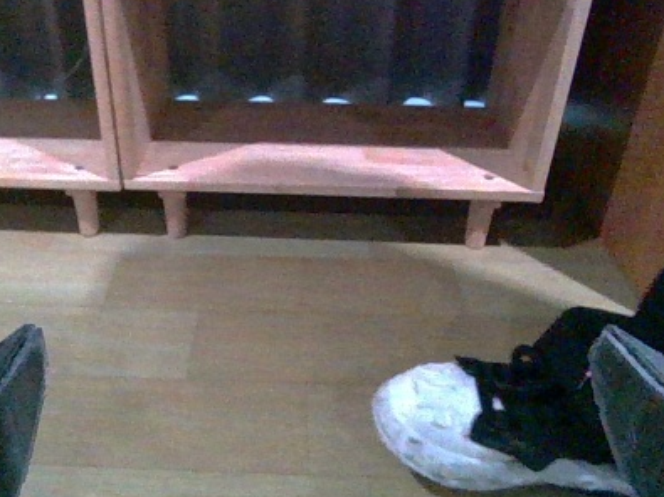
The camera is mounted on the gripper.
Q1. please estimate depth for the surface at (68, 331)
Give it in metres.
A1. 0.874 m

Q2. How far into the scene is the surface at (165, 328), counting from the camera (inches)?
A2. 35.1 in

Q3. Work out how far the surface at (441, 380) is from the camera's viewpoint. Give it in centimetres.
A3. 72.5 cm

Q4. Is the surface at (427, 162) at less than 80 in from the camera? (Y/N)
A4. Y

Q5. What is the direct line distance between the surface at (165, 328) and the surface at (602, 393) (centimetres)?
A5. 83.1 cm

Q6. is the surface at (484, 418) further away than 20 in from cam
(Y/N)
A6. Y

